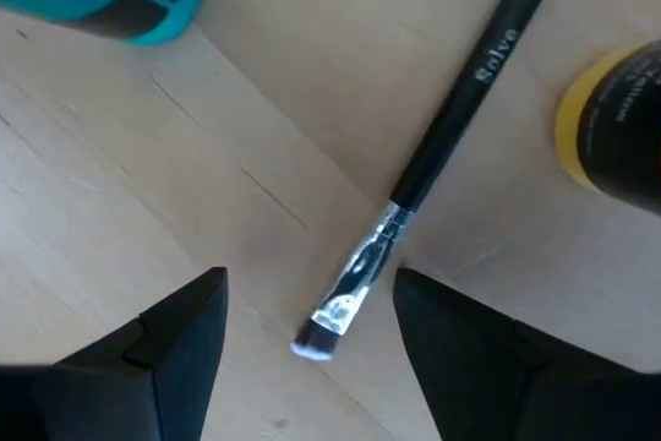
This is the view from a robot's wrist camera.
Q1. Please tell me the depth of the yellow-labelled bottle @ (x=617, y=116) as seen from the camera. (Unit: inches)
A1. approx. 2.7in

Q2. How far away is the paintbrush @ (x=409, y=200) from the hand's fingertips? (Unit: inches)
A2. approx. 1.3in

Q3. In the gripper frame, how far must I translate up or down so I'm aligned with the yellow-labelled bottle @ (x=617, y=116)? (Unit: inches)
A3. 1.9in up

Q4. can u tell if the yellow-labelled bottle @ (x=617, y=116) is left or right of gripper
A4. right

